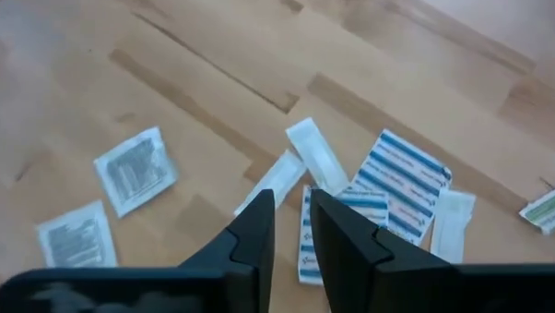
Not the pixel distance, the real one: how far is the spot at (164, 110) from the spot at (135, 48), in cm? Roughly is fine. 6 cm
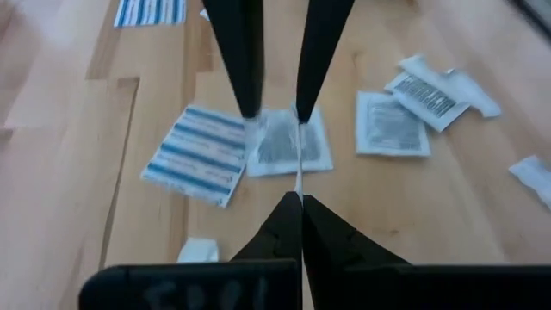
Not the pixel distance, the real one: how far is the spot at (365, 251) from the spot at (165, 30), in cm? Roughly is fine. 26 cm
